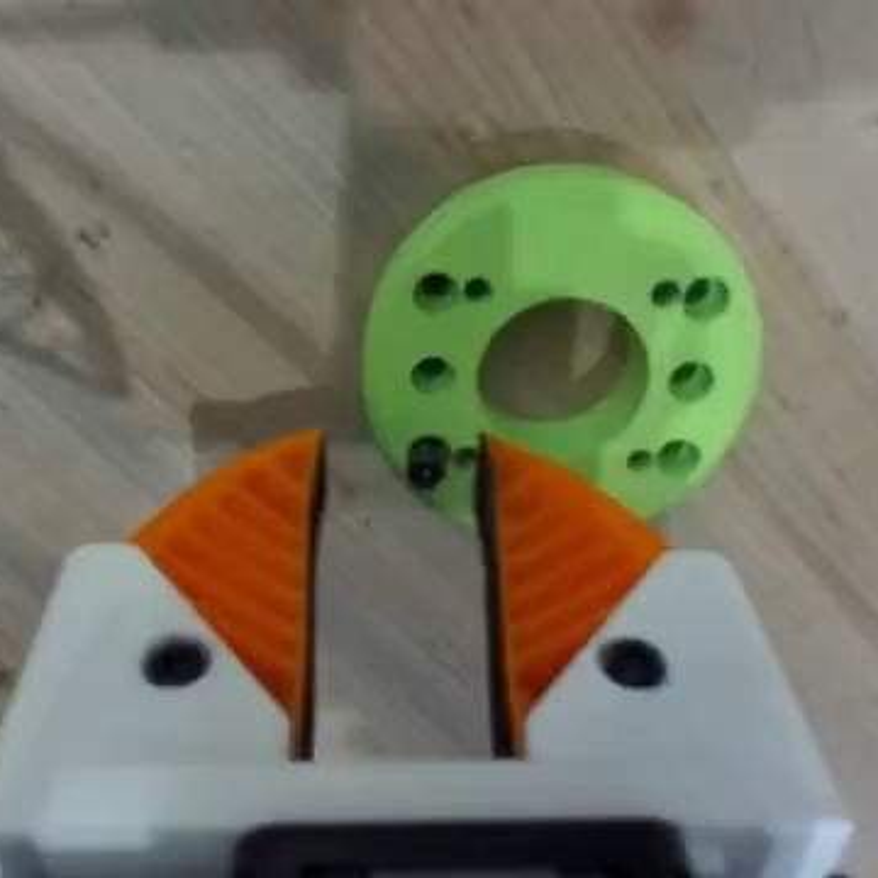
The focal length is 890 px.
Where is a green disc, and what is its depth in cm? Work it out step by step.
Location: (549, 232)
Edges: (364, 343), (759, 343)
Size in pixels = 759 - 364 = 395 px
Physical size ≈ 8.7 cm
Depth = focal length * physical size / size in pixels = 890 * 8.7 / 395 = 19.6 cm
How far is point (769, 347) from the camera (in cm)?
21.4
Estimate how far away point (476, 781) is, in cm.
10.0
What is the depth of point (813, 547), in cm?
23.7
